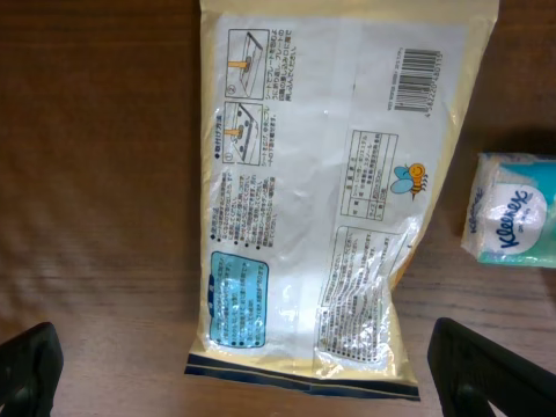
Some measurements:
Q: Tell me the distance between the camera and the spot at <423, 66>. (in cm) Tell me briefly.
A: Estimated at 16.2 centimetres.
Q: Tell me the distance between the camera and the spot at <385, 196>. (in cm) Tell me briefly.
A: Estimated at 18.0 centimetres.
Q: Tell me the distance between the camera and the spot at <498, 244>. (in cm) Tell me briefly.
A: Estimated at 18.9 centimetres.
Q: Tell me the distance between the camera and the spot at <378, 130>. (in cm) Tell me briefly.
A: Estimated at 17.2 centimetres.
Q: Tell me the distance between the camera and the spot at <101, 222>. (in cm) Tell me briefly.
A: Estimated at 23.2 centimetres.
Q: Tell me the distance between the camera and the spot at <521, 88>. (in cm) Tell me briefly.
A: Estimated at 19.2 centimetres.
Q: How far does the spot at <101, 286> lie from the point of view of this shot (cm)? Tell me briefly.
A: 24.8 centimetres, roughly.
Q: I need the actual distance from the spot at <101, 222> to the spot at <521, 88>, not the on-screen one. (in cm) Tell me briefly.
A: Just about 24.4 centimetres.
